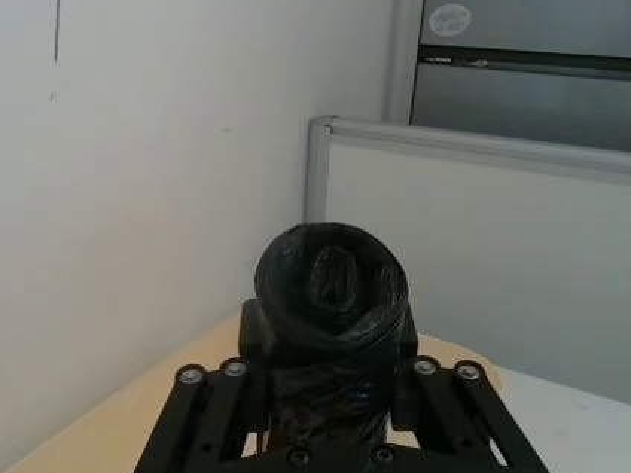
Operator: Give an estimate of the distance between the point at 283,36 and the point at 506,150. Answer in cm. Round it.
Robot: 29 centimetres
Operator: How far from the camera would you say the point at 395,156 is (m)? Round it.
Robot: 0.76 metres
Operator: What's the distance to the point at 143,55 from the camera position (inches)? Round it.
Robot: 19 inches
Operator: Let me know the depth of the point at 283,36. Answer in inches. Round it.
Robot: 26 inches
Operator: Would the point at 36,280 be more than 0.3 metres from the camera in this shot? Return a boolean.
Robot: True
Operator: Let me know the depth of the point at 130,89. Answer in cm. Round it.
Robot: 48 centimetres
